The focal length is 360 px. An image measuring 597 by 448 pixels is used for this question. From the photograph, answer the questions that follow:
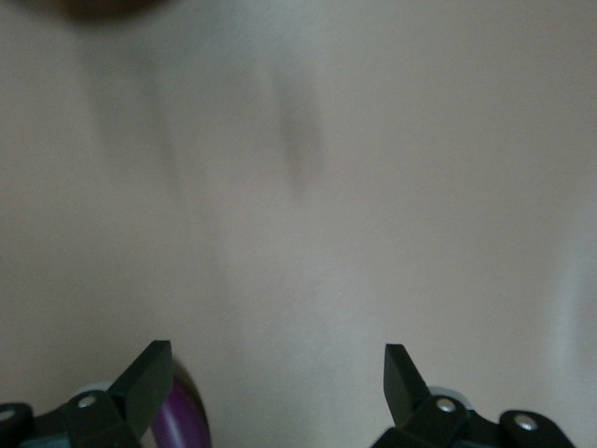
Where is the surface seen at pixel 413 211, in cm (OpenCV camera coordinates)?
(9.5, -1.4, 30.4)

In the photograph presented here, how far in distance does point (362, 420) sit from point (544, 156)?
0.945 ft

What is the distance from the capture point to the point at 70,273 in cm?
28.8

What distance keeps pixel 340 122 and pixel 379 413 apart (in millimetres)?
268

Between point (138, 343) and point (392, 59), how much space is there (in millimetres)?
311

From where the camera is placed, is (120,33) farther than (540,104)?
No

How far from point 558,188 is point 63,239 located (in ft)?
1.358

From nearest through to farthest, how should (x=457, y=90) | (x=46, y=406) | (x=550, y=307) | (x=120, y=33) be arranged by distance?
1. (x=120, y=33)
2. (x=457, y=90)
3. (x=46, y=406)
4. (x=550, y=307)

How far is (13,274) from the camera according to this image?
0.934 feet

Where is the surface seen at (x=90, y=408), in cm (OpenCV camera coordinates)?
(-5.9, 5.1, 10.1)

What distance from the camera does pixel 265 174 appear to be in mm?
287

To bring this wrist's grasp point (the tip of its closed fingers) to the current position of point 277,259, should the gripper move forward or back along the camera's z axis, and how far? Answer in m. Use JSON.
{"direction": "forward", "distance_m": 0.138}

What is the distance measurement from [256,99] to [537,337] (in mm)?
334

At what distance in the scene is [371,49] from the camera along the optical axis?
0.905 ft

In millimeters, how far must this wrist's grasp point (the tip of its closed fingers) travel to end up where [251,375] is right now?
176

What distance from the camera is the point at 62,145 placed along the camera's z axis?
269 millimetres

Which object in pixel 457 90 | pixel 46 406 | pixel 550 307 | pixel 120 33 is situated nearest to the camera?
pixel 120 33

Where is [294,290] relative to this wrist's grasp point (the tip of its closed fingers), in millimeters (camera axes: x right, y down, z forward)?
(4, -9, 145)

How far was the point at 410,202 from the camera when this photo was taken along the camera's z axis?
0.303m

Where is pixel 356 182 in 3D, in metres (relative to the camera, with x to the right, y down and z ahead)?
(0.045, -0.037, 0.295)

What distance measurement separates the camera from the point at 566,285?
33.2 cm

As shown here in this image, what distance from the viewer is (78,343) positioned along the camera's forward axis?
30.1 centimetres

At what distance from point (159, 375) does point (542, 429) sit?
0.125 m

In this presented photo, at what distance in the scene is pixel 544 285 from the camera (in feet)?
1.080

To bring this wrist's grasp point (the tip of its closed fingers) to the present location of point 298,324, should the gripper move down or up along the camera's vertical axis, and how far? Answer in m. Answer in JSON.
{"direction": "down", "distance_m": 0.022}
